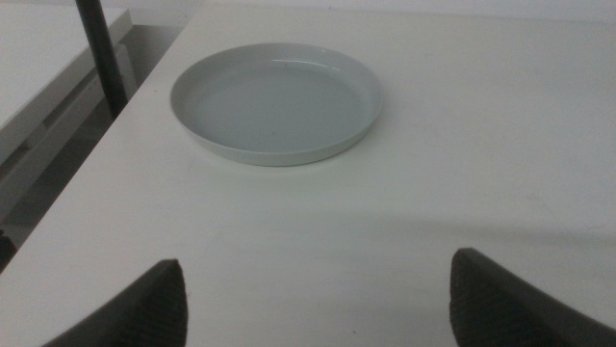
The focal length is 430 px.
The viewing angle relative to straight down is 50°.
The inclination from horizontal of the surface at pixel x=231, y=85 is 2°.
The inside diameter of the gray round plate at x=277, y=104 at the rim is 0.177 meters.
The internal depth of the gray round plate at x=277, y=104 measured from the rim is 0.017 meters.
